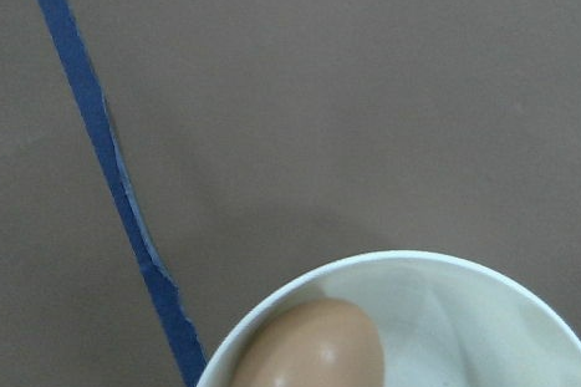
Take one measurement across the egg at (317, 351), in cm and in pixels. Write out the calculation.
Real span ≈ 4.3 cm
Endpoints: (245, 351), (382, 351)
Span in the image = 382 − 245 = 137 px
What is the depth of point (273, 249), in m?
0.205
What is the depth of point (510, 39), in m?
0.213
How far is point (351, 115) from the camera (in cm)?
20.9
